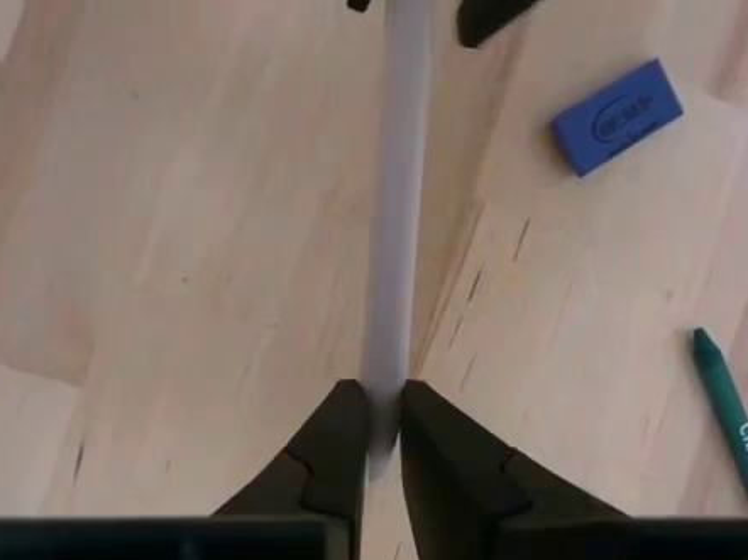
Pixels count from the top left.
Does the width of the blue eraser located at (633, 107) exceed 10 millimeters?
yes
